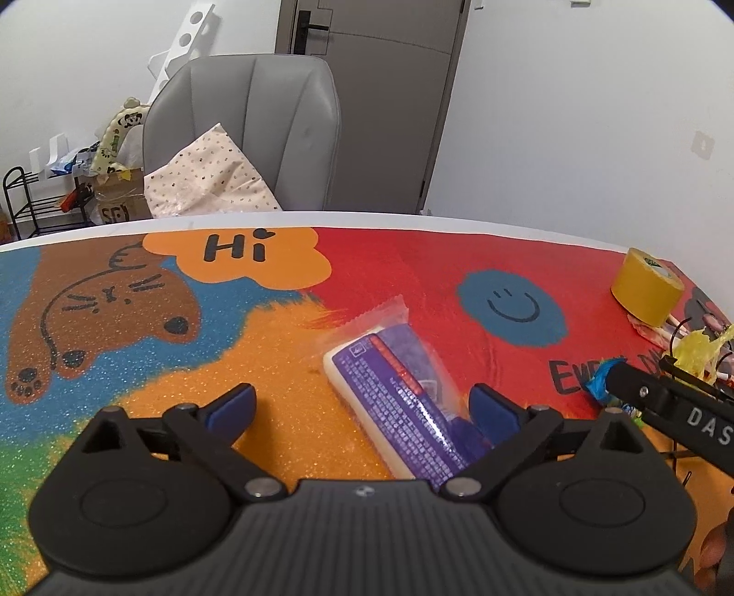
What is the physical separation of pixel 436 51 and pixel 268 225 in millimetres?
1612

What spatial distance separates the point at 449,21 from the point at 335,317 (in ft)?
5.76

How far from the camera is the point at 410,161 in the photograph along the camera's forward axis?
1692 mm

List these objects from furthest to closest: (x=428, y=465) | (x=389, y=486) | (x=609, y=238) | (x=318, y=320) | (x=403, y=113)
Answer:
(x=403, y=113) → (x=609, y=238) → (x=318, y=320) → (x=428, y=465) → (x=389, y=486)

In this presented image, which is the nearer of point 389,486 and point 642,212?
point 389,486

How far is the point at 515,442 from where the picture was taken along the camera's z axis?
0.08 m

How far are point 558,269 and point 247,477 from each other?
0.34 meters

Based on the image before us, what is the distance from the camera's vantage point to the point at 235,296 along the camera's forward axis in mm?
211

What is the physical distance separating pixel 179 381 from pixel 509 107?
1.33 metres

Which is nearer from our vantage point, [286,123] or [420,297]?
[420,297]

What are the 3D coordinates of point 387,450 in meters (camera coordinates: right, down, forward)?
(0.009, 0.057, 0.128)

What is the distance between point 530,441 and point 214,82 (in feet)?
2.88

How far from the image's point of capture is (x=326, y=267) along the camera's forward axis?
249 mm

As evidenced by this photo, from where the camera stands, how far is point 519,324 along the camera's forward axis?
23.0cm

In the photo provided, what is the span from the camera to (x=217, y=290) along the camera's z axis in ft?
0.70

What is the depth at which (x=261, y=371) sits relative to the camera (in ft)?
0.56

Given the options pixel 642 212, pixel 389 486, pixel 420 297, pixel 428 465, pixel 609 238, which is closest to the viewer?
pixel 389 486

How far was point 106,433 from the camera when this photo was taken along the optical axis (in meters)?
0.07

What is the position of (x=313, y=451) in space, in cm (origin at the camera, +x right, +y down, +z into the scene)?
(-2.3, 6.4, 14.1)

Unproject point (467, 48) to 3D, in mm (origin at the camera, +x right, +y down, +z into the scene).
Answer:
(489, -1227, 1231)

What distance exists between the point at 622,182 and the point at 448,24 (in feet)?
4.05

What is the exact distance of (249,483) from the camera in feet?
0.20
